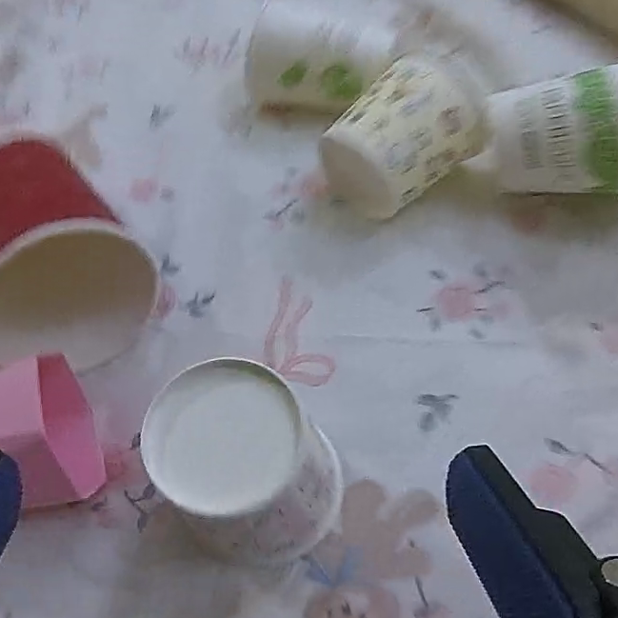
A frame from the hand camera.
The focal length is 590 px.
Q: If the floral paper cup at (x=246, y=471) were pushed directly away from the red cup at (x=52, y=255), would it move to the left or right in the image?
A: right
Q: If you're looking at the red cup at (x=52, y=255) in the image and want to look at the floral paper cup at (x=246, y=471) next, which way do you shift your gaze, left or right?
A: right
